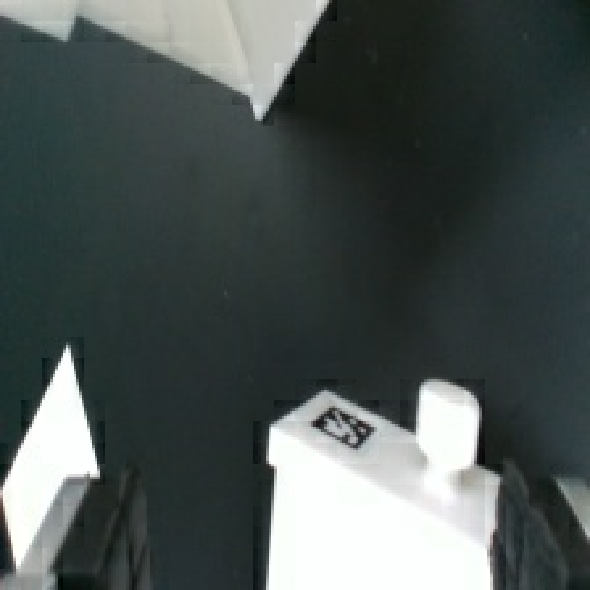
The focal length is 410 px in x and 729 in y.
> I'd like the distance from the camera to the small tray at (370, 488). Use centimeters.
12.9 cm
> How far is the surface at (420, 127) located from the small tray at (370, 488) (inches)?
3.2 in
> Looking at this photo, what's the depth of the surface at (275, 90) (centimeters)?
19.3 cm
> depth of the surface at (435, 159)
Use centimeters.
15.8 cm
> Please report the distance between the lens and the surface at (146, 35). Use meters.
0.146 m
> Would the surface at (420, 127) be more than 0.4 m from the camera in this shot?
no
